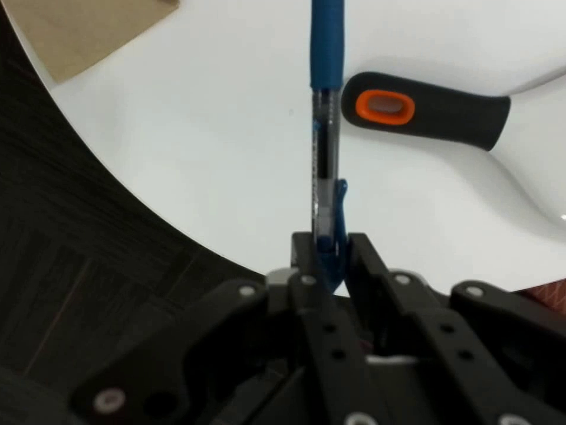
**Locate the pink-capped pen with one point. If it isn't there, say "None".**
None

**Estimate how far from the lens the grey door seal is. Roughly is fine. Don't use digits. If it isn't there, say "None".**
None

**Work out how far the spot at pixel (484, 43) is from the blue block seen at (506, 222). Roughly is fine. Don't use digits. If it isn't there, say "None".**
None

**Please report the distance between the lens and the spot at pixel (117, 163). Roughly is fine. Don't use digits.**
thirty-three centimetres

**What's the range from the camera to the dark blue pen? Roughly is fine. Don't use digits. If it isn't there, say "None".**
fourteen centimetres

